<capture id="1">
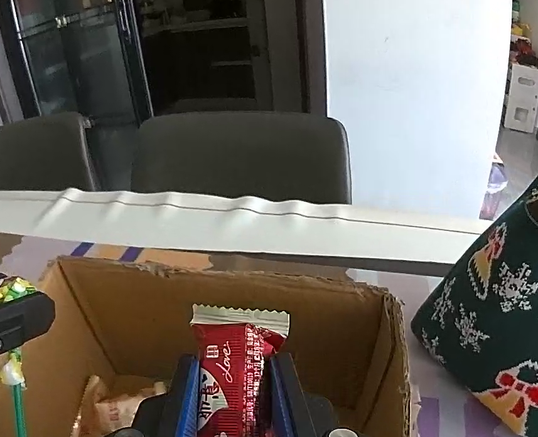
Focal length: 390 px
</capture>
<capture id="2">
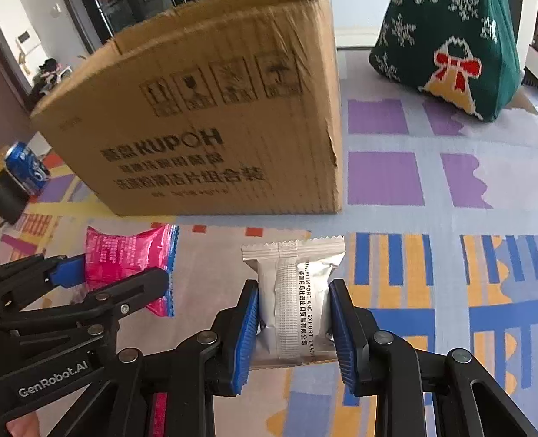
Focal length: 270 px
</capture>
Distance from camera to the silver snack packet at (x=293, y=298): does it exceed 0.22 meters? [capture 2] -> no
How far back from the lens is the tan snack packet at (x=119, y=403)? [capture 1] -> 0.25 meters
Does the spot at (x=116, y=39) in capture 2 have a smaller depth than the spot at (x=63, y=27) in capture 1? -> yes
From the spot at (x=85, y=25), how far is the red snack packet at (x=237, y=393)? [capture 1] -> 1.72 meters
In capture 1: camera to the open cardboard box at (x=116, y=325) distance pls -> 0.28 meters
